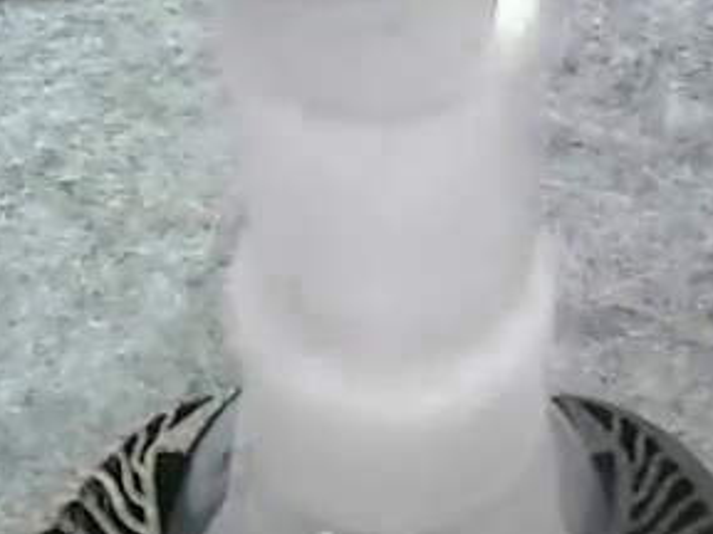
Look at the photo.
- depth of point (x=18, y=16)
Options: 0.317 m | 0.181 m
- 0.317 m
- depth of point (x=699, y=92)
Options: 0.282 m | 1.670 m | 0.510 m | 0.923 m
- 0.282 m
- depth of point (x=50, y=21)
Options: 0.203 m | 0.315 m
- 0.315 m
